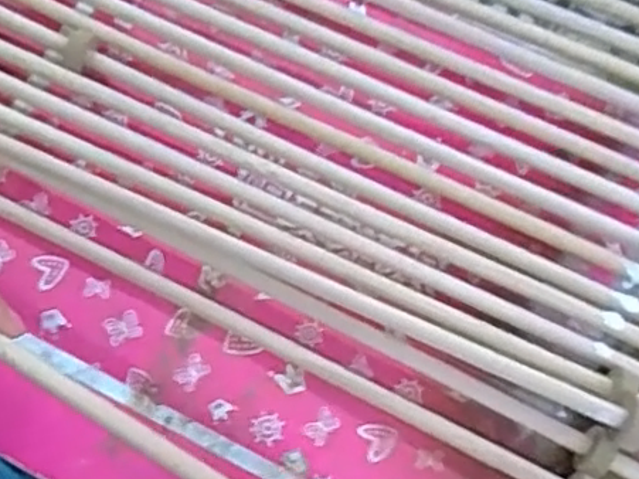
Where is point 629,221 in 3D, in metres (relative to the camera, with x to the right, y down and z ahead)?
(0.169, -0.009, 0.472)

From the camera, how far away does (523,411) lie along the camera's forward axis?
0.429 metres

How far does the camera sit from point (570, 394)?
16.31 inches

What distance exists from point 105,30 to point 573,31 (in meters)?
0.276

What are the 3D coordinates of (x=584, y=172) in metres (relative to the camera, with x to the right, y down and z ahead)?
(0.146, -0.037, 0.479)

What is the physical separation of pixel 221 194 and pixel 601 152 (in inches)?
8.56

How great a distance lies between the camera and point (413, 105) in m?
0.480

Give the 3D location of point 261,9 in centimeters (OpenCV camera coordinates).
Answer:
(-3.7, -13.7, 48.4)

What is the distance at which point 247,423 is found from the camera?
16.57 inches

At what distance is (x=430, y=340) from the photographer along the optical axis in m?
0.424

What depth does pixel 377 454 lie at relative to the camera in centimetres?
42.5

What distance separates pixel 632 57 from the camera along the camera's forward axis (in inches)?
19.85

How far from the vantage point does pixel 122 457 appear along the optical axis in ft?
1.321

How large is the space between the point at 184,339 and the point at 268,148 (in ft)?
0.394

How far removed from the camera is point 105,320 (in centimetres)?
42.7

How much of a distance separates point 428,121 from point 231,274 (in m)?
0.146
